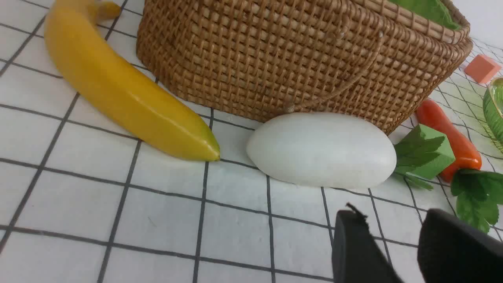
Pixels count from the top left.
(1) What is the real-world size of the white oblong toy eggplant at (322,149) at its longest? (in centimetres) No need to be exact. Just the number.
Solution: 12
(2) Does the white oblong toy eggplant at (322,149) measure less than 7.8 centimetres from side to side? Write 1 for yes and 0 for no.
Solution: 1
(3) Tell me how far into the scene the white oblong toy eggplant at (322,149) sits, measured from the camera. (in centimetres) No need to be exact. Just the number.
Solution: 26
